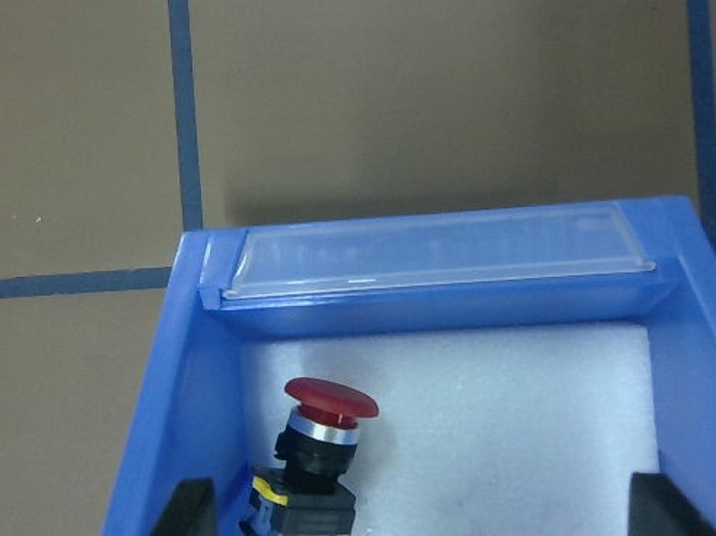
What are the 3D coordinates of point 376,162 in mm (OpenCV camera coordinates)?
(9, -50, 314)

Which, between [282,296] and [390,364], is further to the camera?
[390,364]

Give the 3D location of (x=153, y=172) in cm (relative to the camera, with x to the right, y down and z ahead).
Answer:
(-9.8, -4.6, 32.5)

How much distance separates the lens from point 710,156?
0.986ft

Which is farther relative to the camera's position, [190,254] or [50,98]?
[50,98]

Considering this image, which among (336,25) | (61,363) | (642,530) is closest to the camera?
(642,530)

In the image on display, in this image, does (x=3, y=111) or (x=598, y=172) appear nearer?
(x=598, y=172)

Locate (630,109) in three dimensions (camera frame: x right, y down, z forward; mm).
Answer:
(124, -72, 302)

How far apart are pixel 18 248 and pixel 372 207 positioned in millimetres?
176

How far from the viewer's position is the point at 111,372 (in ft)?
1.09

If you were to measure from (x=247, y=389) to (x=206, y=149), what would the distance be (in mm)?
115

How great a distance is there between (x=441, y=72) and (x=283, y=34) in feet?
0.25

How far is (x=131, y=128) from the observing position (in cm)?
32.5

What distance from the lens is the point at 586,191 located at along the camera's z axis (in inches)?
12.05

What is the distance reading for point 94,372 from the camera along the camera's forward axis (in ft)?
1.09

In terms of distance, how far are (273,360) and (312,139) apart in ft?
0.34

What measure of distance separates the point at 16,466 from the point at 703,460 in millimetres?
311

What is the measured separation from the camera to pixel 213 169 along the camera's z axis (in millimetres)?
322

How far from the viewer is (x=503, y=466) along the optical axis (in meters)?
0.29

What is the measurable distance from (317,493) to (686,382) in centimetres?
14.3

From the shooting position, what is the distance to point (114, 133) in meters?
0.33

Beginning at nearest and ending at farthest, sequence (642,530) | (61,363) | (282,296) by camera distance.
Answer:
(642,530) → (282,296) → (61,363)

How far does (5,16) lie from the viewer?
12.92 inches
